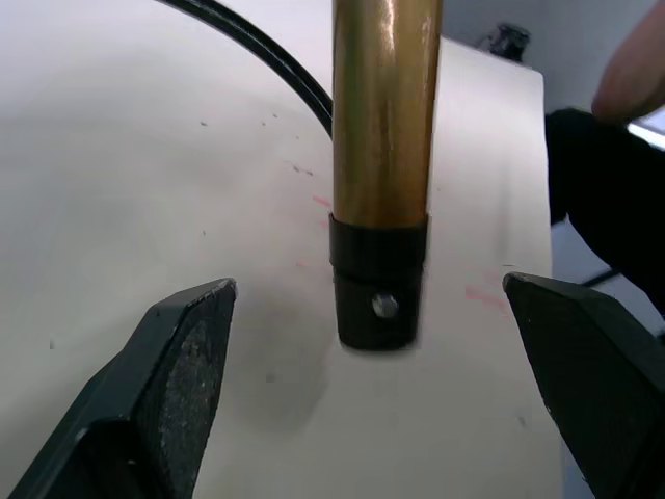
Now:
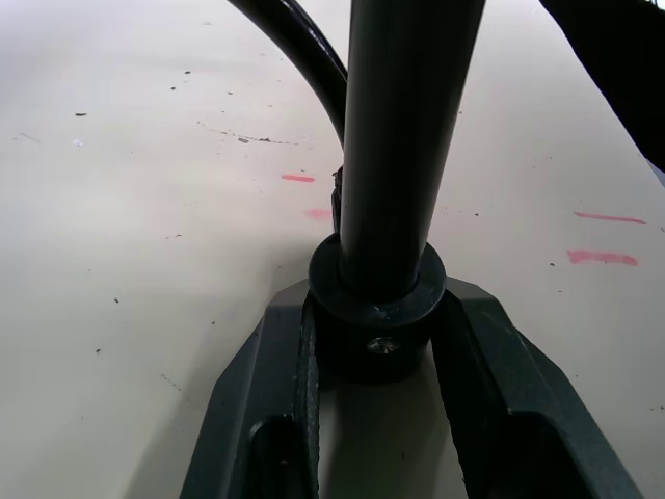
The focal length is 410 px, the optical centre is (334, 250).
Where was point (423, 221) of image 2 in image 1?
on the gripper
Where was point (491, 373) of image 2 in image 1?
on the gripper
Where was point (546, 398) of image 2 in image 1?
on the gripper
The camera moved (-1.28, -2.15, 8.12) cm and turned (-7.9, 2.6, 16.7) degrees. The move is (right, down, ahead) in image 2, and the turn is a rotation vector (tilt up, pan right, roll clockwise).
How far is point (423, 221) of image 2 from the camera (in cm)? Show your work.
Match in image 1: it moves with the camera, so can't triangulate
Estimated depth ≈ 6.7 cm
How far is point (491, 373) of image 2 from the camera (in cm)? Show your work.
Match in image 1: it moves with the camera, so can't triangulate
Estimated depth ≈ 6.2 cm
